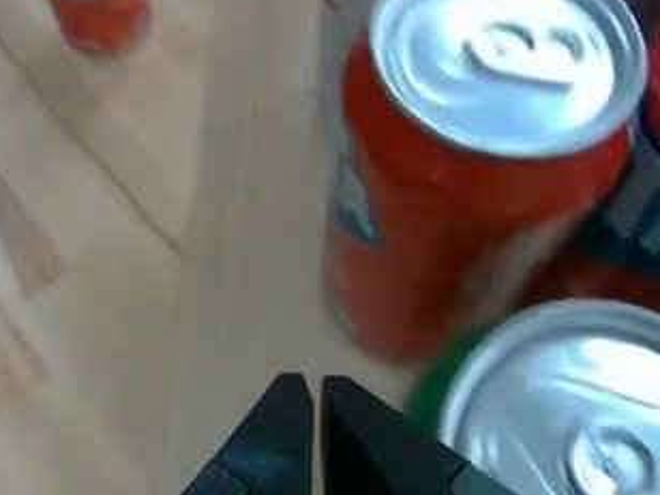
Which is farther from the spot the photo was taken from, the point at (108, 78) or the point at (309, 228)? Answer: The point at (108, 78)
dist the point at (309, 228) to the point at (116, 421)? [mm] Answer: 181 millimeters
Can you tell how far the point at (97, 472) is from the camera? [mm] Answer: 353 millimeters
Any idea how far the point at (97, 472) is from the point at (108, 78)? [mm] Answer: 261 millimeters
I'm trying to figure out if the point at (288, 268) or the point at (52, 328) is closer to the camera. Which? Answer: The point at (288, 268)
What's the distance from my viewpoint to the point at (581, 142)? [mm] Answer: 135 millimeters
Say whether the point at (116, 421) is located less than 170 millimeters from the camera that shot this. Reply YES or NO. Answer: NO
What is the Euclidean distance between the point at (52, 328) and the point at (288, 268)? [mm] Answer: 201 millimeters
